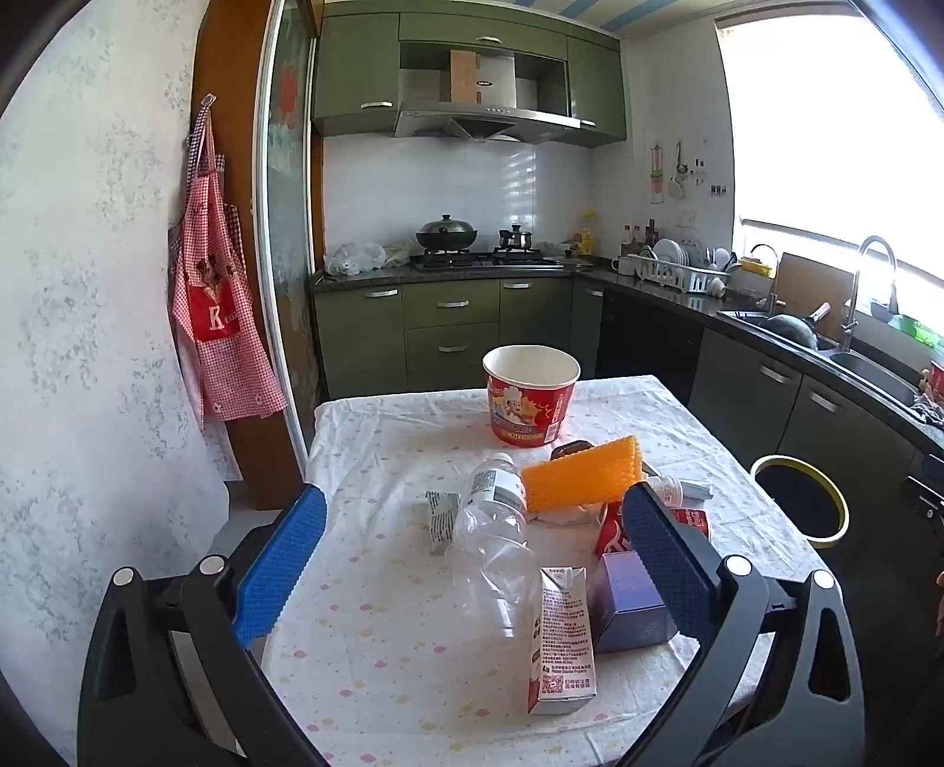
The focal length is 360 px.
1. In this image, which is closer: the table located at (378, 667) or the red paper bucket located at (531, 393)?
The table is the nearer one.
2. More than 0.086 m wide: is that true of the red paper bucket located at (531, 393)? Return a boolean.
true
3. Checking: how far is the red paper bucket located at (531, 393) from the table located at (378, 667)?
They're about 0.345 m apart.
